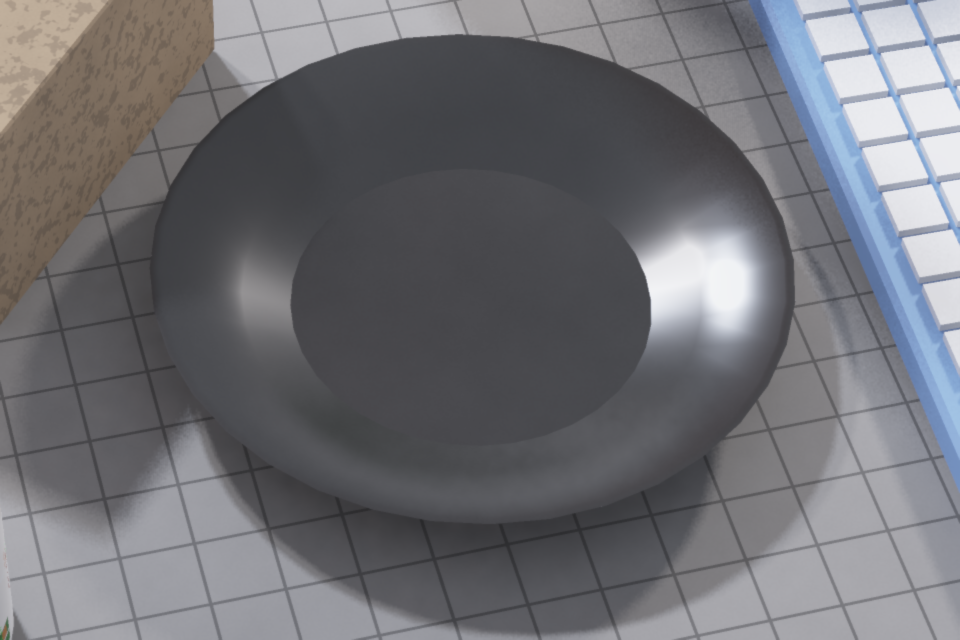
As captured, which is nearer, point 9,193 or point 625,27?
point 9,193

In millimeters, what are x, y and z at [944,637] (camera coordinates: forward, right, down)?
(929, 131, 89)

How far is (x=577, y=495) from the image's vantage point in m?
0.931

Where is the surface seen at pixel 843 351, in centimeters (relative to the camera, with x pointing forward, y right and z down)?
(99.5, 10.9, 0.9)

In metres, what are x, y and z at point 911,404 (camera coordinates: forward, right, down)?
(0.983, 0.128, 0.025)

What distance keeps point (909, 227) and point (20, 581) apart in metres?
0.289

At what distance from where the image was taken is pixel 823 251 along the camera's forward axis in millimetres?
1020

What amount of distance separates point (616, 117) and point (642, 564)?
0.526 ft

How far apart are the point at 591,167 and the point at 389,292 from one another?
0.079 m

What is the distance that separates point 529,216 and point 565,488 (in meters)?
0.116

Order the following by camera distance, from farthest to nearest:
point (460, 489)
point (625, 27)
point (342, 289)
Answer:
point (625, 27)
point (342, 289)
point (460, 489)

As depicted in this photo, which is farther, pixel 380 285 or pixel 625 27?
pixel 625 27

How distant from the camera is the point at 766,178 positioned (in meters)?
1.039

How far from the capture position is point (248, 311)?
983mm

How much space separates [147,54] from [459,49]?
3.91 inches

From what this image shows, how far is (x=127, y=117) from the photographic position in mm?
1019

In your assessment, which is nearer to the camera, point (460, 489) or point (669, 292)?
point (460, 489)

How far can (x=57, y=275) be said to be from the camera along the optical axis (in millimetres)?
1002

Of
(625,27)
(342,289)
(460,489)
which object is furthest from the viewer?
(625,27)

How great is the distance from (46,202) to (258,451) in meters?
0.111

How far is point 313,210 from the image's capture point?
1.015 metres

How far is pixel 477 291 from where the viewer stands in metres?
0.999

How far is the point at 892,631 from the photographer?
0.930m
